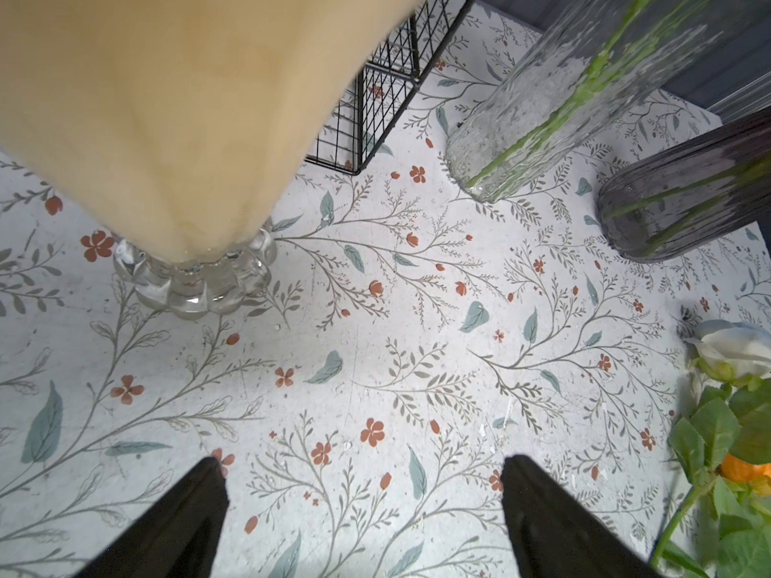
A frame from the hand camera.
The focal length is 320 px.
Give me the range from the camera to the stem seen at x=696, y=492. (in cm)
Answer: Around 28.2 centimeters
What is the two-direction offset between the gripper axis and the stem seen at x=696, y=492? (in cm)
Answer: Right 29.4 centimeters and down 18.8 centimeters
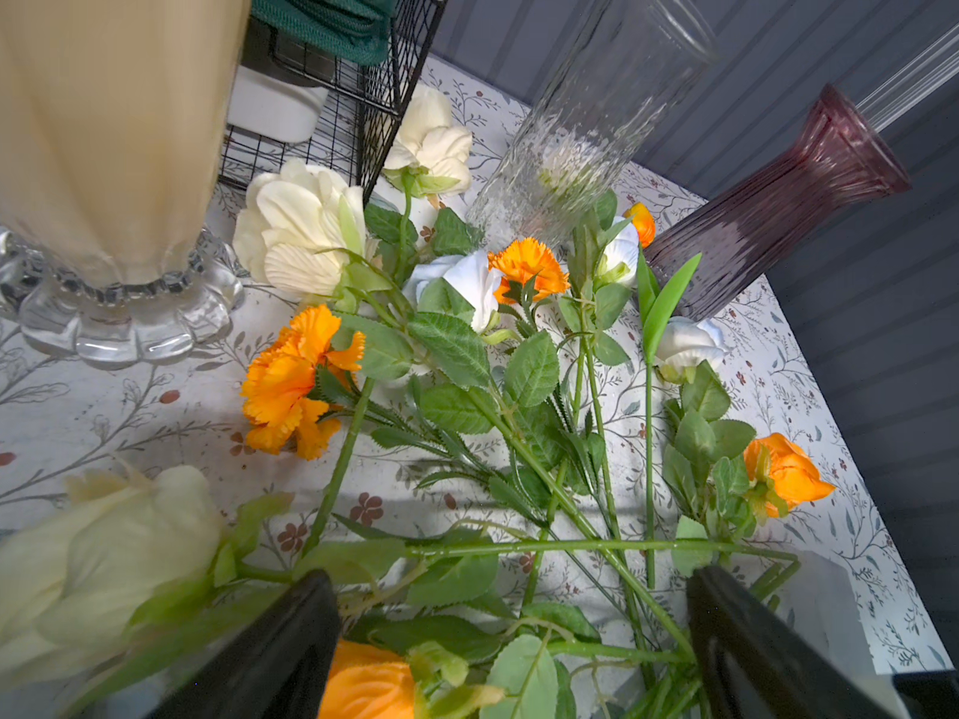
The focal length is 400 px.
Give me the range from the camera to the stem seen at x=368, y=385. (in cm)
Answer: Around 21.5 centimeters
